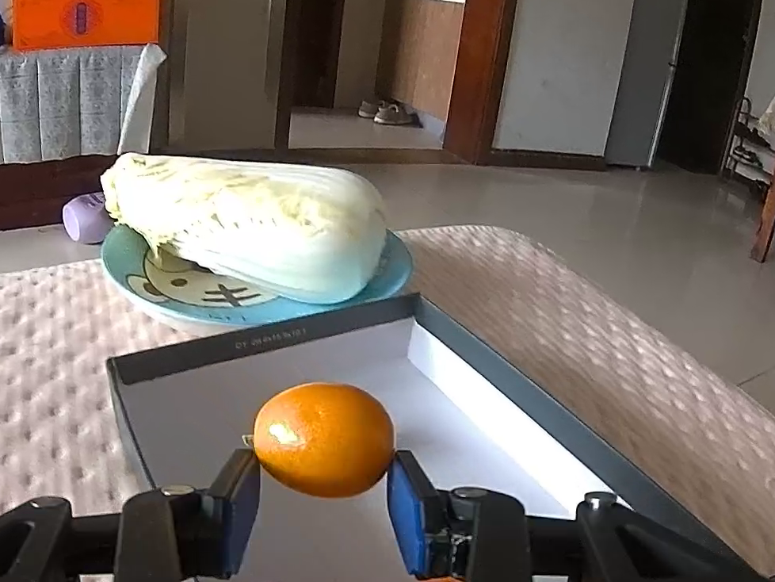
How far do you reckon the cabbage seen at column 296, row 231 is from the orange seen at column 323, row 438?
0.22 meters
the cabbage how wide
0.07 meters
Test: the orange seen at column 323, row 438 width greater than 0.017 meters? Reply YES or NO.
YES
